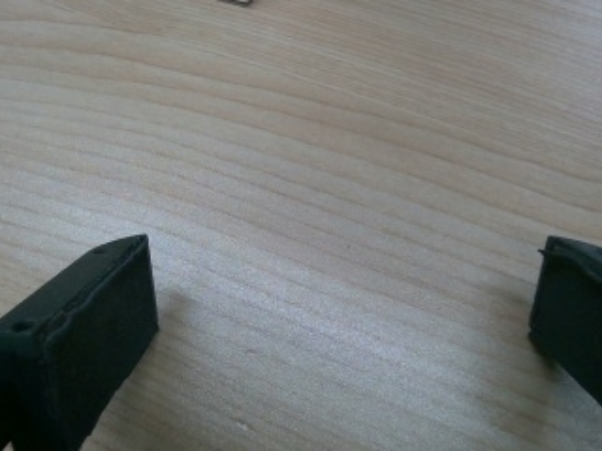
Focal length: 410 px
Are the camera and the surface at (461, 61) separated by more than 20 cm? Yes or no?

no

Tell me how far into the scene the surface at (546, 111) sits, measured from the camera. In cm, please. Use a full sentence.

The surface at (546, 111) sits 12 cm from the camera.

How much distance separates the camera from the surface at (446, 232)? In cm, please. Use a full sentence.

From the lens, the surface at (446, 232) is about 11 cm away.

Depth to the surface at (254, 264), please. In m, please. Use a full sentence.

The surface at (254, 264) appears at a camera distance of 0.10 m.

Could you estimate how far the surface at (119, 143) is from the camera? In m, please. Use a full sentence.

The distance from the camera to the surface at (119, 143) is 0.12 m.

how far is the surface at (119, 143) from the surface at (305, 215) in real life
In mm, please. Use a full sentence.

The Euclidean distance from the surface at (305, 215) to the surface at (119, 143) measures 61 mm.

